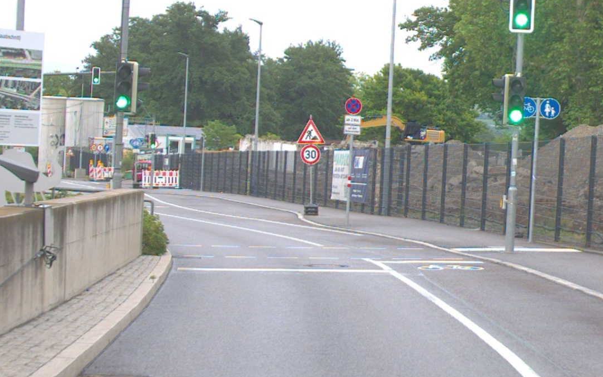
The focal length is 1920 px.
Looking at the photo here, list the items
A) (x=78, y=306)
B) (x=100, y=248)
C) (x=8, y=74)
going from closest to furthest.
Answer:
(x=78, y=306), (x=100, y=248), (x=8, y=74)

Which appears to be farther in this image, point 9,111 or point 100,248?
point 9,111

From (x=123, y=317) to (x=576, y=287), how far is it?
8.42 meters

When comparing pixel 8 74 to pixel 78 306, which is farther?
pixel 8 74

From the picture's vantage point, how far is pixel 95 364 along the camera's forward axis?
1399 centimetres

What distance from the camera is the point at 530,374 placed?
561 inches

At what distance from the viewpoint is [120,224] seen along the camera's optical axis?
22.9 metres

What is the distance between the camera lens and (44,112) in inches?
2011

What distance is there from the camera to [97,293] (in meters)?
20.0

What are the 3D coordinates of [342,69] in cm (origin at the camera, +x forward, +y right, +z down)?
(5780, 124, -358)

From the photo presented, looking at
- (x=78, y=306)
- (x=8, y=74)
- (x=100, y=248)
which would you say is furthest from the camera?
(x=8, y=74)

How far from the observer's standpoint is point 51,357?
13.7 meters

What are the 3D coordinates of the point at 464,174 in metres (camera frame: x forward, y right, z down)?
(50.33, 4.28, -0.37)

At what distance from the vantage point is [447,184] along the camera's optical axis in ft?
172

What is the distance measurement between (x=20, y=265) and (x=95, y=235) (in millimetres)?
4816

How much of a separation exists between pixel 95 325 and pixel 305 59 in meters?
41.5

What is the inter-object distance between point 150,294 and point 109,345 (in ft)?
18.6

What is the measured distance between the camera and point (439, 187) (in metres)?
53.3

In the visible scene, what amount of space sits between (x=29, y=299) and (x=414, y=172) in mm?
41896

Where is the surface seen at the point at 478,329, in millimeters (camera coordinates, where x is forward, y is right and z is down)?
(18444, 1708, 1348)

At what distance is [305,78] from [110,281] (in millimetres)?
36506

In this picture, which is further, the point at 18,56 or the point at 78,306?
the point at 18,56

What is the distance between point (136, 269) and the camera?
2487cm
